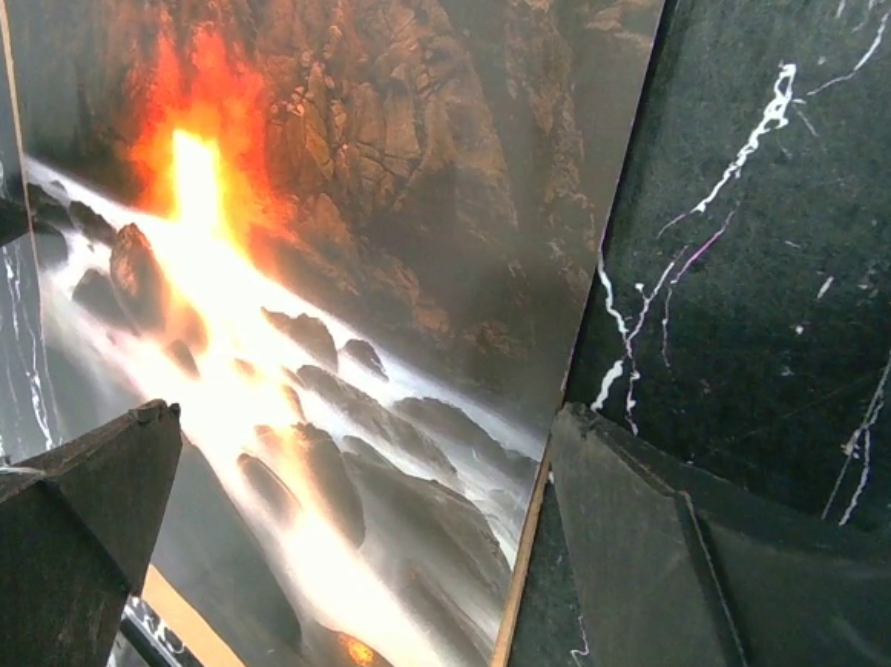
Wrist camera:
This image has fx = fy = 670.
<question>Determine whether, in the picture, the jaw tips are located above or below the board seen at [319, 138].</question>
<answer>below</answer>
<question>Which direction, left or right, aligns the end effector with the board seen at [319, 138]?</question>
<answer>left</answer>
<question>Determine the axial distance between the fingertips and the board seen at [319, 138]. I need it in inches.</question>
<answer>3.0</answer>
